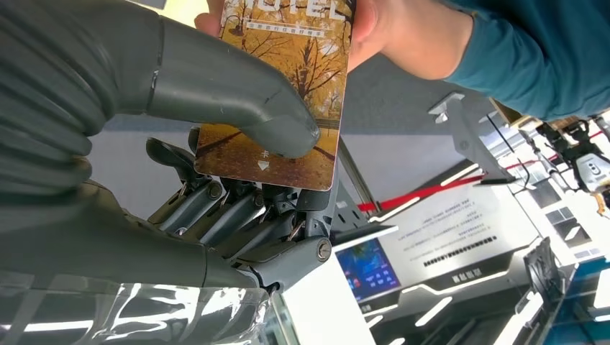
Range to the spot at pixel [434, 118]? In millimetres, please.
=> 3198 mm
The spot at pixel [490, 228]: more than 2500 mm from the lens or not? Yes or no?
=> Yes
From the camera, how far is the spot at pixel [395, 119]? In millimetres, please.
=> 2859 mm
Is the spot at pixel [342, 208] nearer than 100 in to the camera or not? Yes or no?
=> Yes
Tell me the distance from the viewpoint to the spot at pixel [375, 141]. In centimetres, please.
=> 302.3 cm
